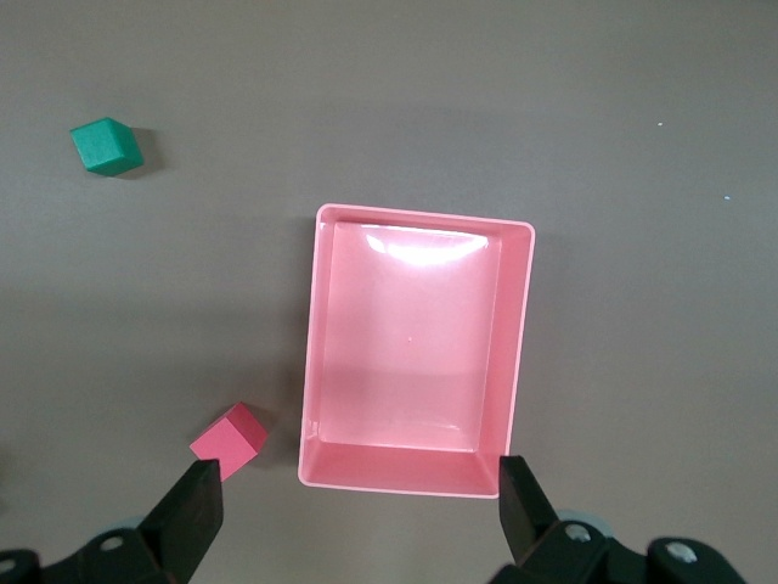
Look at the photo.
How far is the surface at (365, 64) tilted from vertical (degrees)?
90
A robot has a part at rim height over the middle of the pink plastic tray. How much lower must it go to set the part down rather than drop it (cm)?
8.7
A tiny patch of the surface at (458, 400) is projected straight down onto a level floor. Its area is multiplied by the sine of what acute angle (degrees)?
89
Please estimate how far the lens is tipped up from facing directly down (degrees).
6
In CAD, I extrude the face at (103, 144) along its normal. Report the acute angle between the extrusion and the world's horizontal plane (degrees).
88
